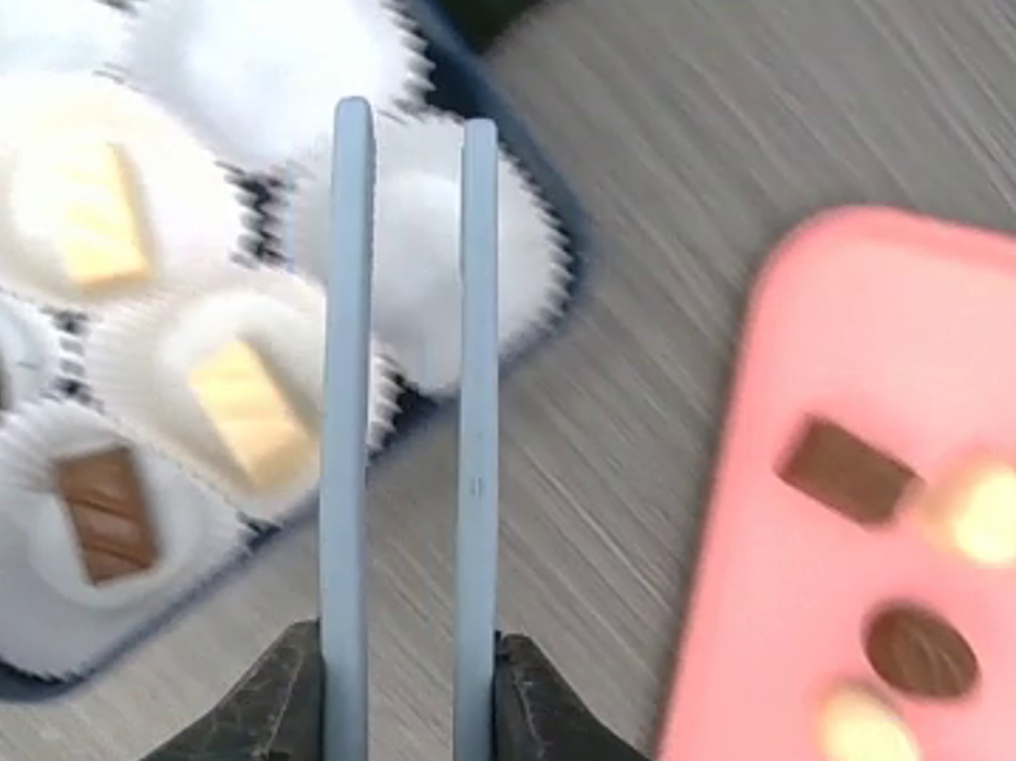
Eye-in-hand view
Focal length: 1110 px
Q: Which border of the frame, right or left, lies nearest the brown bar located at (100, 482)?
A: left
Q: Which side of the frame, right or left, holds the brown bar?
A: left
